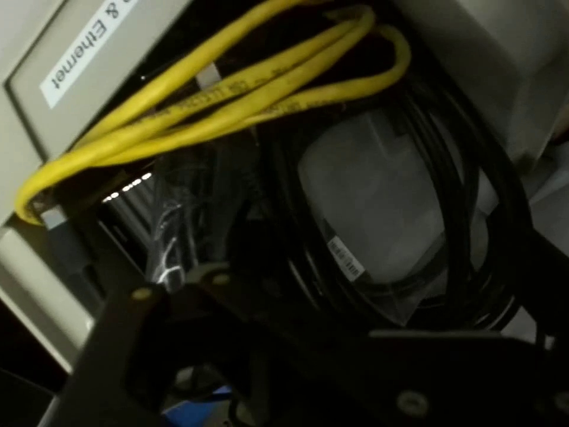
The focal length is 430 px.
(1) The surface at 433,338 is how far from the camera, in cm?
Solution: 9.4
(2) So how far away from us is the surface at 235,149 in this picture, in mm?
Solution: 162
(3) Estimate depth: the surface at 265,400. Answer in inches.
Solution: 3.9
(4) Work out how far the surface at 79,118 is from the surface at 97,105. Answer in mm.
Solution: 9
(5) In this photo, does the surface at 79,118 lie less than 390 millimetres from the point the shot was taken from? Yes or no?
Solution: yes
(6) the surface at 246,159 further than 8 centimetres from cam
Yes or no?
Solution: yes
